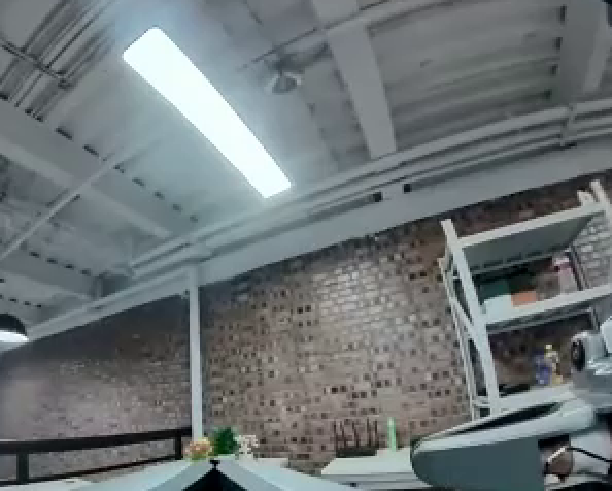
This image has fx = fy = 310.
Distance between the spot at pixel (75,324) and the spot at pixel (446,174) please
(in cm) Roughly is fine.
487 centimetres
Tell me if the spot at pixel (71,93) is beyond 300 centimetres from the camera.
no
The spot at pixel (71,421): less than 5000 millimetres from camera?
yes
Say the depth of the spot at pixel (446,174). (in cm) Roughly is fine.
263 centimetres
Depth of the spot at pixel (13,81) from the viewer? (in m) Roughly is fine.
1.31 metres
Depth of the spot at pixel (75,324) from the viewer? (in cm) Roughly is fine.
361 centimetres
